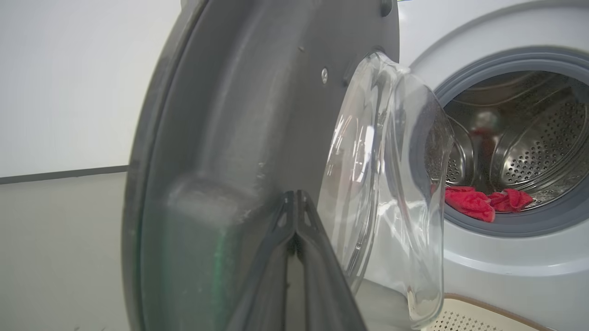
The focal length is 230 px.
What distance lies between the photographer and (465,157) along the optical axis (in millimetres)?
703

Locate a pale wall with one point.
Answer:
(69,82)

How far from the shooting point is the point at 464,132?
686mm

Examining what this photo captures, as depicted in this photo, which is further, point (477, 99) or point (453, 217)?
point (477, 99)

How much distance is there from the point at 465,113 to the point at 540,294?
18.87 inches

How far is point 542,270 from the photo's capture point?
15.41 inches

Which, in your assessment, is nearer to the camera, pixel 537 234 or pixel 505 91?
pixel 537 234

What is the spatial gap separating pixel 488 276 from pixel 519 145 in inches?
15.68

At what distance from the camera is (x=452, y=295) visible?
0.479 meters

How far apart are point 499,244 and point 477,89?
0.407 meters

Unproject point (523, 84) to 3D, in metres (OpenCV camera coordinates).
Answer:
(0.573, -0.189, 0.535)

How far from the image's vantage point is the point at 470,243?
17.95 inches

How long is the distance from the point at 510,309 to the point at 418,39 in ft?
1.866

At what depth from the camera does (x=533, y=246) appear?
1.304 ft

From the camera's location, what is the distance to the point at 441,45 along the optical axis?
37.3cm

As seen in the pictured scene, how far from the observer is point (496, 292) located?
0.442 metres

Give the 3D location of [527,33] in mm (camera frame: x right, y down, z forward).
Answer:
(344, -187, 311)

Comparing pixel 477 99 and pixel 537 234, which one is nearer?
pixel 537 234
